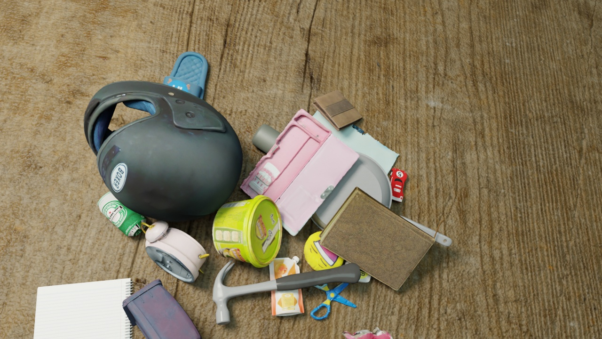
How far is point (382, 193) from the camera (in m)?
0.94
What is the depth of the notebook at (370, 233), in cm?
93.3
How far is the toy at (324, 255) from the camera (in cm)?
96.3
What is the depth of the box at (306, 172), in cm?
96.1
